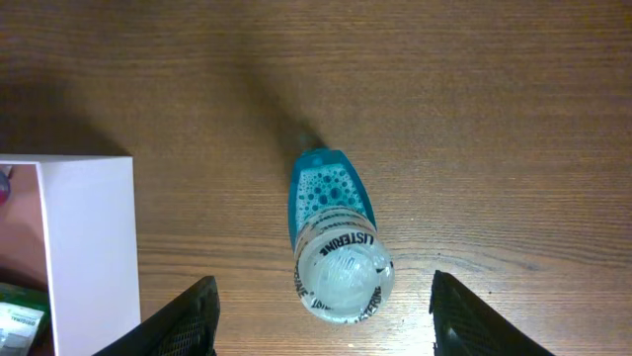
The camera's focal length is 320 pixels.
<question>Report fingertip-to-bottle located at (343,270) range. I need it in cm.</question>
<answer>1.2 centimeters</answer>
